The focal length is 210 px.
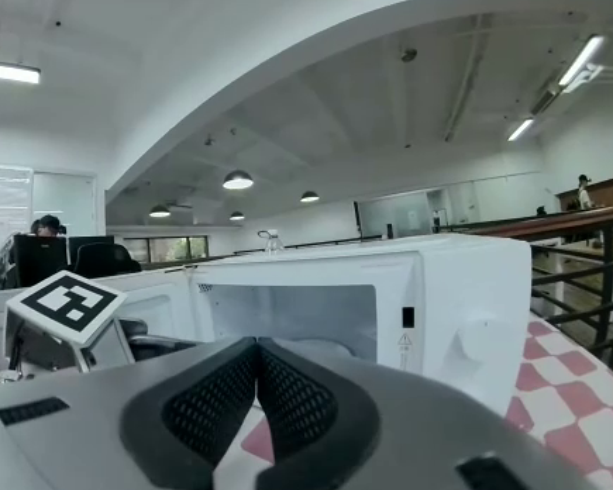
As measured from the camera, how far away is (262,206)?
6.044 m

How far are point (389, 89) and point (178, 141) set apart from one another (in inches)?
137.73

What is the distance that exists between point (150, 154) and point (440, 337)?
2.525 meters

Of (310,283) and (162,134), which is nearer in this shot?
(310,283)

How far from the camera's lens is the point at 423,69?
2659mm

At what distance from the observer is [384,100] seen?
3452 mm

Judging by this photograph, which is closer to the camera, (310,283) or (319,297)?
(310,283)

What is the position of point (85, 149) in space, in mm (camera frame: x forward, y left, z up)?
(1879, 3127, 1410)

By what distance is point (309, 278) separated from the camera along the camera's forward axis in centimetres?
24.9

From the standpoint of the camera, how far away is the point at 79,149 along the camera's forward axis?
180.6 centimetres

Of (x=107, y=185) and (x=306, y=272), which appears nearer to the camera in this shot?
(x=306, y=272)

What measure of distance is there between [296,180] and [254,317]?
5758 millimetres

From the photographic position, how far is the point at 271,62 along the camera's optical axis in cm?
105.4

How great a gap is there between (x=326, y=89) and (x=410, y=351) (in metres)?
3.811

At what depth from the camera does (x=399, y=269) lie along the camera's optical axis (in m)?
0.212

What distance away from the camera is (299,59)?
106.7cm

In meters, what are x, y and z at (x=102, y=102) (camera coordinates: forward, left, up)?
(1.962, 3.081, 2.302)
